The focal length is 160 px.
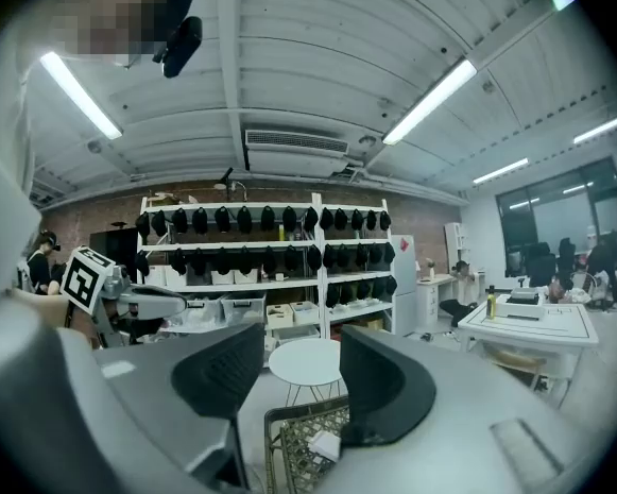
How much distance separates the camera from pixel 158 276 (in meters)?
1.25

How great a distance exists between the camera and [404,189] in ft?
8.74

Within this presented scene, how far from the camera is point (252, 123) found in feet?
5.09

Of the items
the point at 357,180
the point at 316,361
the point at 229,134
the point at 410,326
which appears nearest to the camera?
the point at 316,361

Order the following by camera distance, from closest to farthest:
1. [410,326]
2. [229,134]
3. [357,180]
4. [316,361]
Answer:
[316,361] → [229,134] → [410,326] → [357,180]

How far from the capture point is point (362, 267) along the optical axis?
7.964 ft

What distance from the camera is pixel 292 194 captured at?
2358 millimetres

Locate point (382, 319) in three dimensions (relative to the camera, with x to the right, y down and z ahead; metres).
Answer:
(1.040, 1.004, 2.014)

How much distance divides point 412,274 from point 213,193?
3084 mm

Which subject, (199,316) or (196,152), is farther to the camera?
(196,152)

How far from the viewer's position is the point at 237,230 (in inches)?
81.80

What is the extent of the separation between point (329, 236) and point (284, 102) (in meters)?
1.76

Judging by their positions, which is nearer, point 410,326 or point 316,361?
point 316,361

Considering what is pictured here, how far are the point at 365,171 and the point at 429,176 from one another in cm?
185.5

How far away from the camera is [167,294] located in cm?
19.6

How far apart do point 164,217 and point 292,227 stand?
1369 mm

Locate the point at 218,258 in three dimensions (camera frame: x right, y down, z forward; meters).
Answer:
(-0.843, 0.108, 1.374)

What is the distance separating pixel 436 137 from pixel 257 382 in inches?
149.84

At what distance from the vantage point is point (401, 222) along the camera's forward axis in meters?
2.83

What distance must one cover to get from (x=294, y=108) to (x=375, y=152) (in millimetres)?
1269

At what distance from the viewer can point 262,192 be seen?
2253 millimetres

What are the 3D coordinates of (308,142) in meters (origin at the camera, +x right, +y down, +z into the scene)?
(0.005, -1.223, 1.693)
